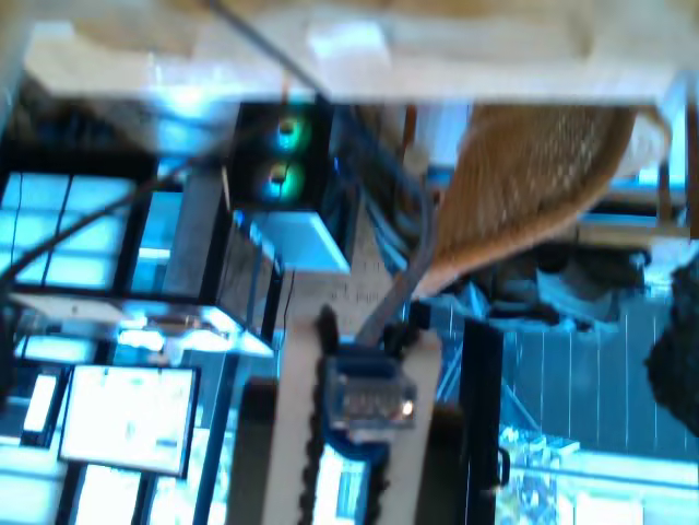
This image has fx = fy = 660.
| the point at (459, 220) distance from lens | 1.16 m. |
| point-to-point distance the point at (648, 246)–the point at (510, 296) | 0.38 m. |
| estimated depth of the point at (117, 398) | 2.03 m. |
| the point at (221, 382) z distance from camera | 2.68 m. |
